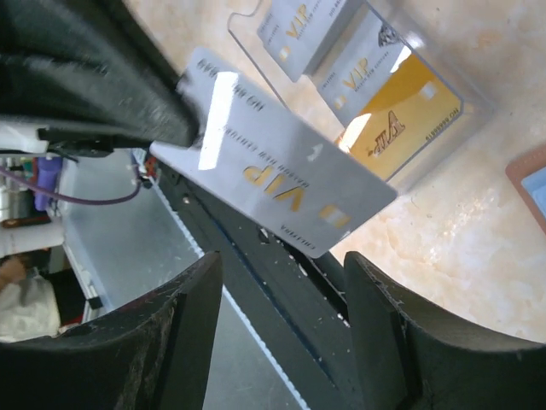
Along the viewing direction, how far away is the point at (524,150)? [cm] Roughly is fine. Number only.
22
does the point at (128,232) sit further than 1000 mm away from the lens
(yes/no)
No
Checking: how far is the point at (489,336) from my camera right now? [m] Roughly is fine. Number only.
0.07
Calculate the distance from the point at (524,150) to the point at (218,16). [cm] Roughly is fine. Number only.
34
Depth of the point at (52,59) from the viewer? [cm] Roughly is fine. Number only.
12
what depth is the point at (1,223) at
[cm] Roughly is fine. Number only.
88
